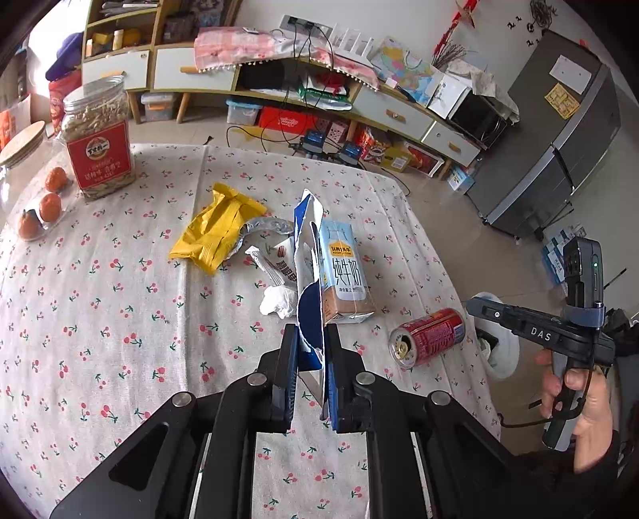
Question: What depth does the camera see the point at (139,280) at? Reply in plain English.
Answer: It's roughly 0.205 metres from the lens.

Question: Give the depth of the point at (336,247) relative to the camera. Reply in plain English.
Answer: I'd estimate 0.272 metres.

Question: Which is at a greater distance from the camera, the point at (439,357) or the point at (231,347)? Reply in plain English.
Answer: the point at (439,357)

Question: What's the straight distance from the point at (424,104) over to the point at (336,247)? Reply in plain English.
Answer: ~1.398 metres

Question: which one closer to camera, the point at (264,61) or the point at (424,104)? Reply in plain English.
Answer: Going with the point at (264,61).

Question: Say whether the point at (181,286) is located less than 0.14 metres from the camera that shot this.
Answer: No.

